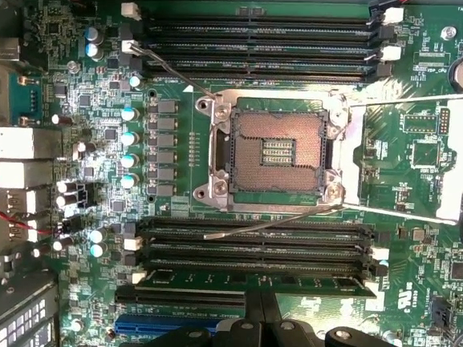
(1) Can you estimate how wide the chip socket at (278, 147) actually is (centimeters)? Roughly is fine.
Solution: ~6cm.
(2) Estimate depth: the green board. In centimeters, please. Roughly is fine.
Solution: ~20cm.
